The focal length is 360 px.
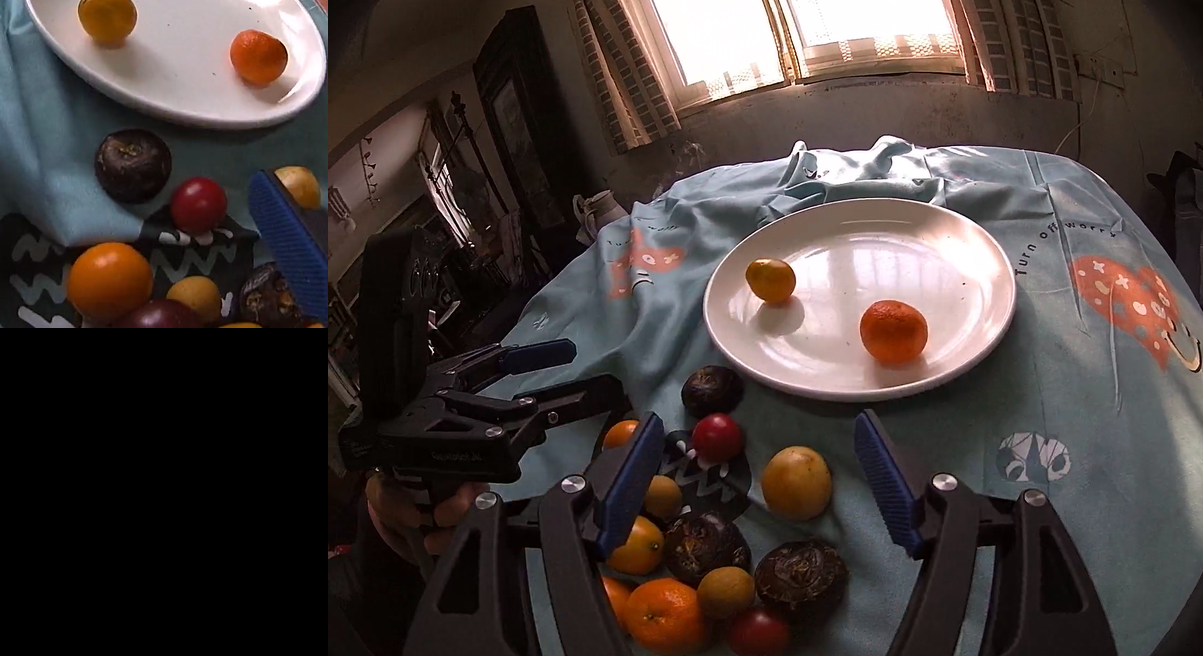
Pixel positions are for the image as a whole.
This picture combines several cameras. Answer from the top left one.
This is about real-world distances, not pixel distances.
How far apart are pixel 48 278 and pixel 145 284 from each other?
5.0 centimetres

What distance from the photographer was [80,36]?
0.24 metres

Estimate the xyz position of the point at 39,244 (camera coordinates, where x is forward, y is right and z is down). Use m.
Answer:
(0.177, -0.061, 0.043)

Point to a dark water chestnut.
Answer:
[133,165]

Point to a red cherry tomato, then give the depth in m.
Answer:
[198, 205], 0.188 m

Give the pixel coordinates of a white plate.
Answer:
(224, 108)

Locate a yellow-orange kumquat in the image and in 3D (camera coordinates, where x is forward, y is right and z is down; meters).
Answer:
(107, 16), at (0.222, -0.036, -0.096)

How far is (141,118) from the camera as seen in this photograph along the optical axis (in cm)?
22.7

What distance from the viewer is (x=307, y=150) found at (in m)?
0.26

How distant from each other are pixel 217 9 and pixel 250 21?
3.4 cm

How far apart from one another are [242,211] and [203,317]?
0.07 m

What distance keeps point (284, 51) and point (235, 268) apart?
0.514 ft

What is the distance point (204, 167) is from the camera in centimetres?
22.4

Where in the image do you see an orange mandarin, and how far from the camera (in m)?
(257, 56), 0.246 m

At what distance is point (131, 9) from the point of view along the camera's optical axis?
229 mm

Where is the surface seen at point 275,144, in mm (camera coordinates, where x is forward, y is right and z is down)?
(251, 79, -11)

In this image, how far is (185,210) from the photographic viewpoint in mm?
189

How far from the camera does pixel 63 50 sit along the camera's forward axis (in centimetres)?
19.4

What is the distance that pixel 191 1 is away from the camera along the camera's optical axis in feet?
1.01

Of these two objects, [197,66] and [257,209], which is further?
[197,66]

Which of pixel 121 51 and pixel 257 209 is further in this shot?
pixel 121 51

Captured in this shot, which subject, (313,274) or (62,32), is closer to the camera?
(313,274)
